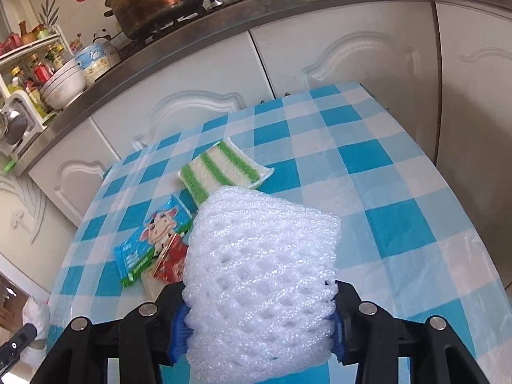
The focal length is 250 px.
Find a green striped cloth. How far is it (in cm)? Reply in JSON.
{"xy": [223, 165], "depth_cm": 31.7}
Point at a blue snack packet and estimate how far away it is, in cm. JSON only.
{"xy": [145, 244], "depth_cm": 27.1}
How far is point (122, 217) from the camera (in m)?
0.358
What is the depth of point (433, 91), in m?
0.455
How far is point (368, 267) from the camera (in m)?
0.186
